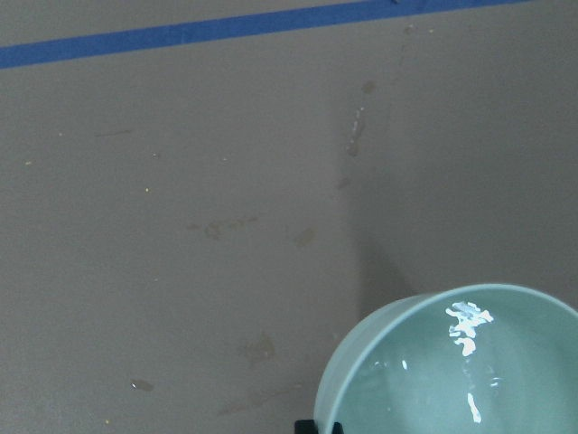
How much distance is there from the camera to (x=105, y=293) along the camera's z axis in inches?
8.17

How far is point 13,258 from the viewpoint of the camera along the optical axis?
0.202 metres

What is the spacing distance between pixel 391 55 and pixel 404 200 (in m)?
0.075

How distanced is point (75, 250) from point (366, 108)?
0.530 feet

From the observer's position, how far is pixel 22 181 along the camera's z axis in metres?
0.201

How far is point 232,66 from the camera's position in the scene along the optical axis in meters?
0.208

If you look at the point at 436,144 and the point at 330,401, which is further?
the point at 436,144

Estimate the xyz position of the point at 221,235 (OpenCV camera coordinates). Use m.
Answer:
(-0.034, 0.008, 0.212)

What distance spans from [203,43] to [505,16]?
15.9 cm

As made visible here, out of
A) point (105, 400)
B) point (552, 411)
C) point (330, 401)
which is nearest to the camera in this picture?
point (330, 401)

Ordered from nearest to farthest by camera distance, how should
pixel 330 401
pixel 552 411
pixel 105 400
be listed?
1. pixel 330 401
2. pixel 552 411
3. pixel 105 400

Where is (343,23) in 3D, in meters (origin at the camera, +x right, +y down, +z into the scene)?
(0.028, -0.099, 0.213)

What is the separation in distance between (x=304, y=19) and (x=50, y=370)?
0.216 m

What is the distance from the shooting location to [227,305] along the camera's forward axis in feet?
0.701

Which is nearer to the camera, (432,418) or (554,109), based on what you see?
(432,418)

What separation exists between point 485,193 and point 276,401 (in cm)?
15.6

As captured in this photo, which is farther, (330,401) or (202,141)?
(202,141)

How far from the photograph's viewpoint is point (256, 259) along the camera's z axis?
21.4cm

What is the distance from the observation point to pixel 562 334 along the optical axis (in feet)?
0.578

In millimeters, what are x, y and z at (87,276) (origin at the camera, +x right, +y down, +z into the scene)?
(-99, 28, 206)

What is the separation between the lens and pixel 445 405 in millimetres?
195

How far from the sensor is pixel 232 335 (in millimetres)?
215

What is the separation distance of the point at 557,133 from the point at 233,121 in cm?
17.5
